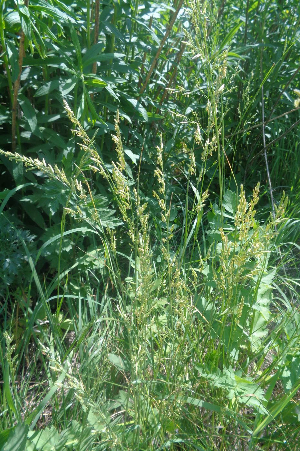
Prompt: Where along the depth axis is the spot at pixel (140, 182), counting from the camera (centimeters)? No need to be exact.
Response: 164 cm

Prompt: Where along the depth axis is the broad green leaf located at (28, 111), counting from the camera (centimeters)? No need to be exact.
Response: 135 cm

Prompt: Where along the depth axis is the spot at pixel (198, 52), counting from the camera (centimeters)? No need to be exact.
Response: 96 cm

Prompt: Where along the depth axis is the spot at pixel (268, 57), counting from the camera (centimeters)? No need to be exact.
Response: 179 cm

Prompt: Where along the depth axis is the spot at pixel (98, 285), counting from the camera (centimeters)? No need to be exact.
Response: 149 cm

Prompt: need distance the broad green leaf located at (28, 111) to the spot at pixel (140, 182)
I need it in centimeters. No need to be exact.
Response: 43 cm

